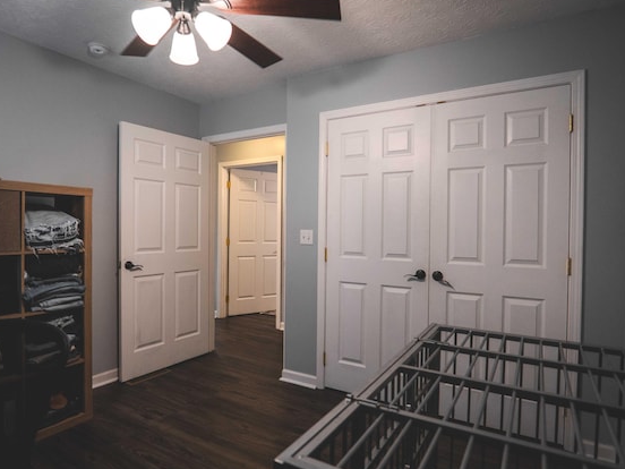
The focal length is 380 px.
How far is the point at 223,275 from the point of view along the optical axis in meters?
5.11

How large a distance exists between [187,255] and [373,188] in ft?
5.88

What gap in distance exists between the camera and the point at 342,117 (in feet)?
9.39

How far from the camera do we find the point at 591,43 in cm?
216

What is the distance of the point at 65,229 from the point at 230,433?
62.5 inches

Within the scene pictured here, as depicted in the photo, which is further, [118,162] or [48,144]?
[118,162]

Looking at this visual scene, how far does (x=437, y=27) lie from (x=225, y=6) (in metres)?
1.34

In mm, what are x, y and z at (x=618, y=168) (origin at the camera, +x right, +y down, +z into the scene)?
(1615, -350, 2105)

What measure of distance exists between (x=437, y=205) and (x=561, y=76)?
965mm

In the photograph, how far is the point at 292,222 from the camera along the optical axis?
10.2ft

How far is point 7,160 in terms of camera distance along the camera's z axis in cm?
234

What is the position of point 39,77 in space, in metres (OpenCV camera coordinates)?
(-1.86, -1.06, 2.50)

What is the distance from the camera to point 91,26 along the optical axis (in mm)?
2233

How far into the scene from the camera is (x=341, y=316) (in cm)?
290

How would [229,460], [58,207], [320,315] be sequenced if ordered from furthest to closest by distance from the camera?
[320,315] → [58,207] → [229,460]

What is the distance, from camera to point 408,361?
1066 millimetres

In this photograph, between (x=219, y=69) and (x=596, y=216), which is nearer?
(x=596, y=216)

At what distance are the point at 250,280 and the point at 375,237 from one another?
2.99 m

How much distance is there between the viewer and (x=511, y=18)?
7.37 feet

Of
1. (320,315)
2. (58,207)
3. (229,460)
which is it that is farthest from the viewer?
(320,315)

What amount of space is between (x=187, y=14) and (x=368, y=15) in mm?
1045

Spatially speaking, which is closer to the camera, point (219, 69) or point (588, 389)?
point (588, 389)

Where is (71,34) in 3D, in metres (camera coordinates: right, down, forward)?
(-1.52, -1.26, 2.33)
